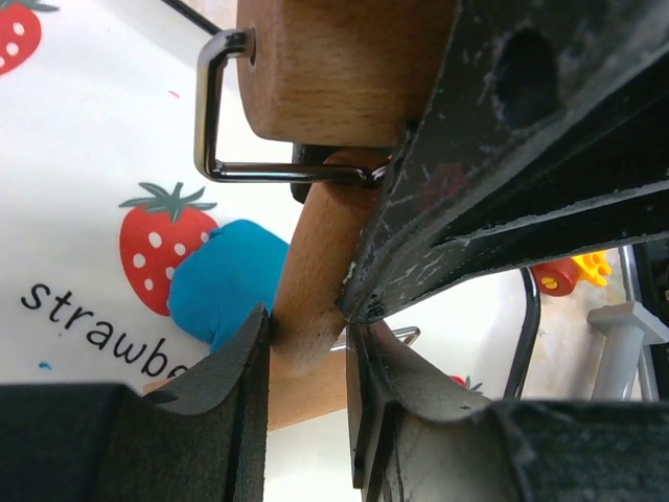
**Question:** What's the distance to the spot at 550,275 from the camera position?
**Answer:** 11.2 inches

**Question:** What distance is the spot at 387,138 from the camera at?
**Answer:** 2.7 inches

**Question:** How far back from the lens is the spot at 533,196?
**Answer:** 2.9 inches

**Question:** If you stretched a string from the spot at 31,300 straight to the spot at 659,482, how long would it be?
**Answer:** 8.3 inches

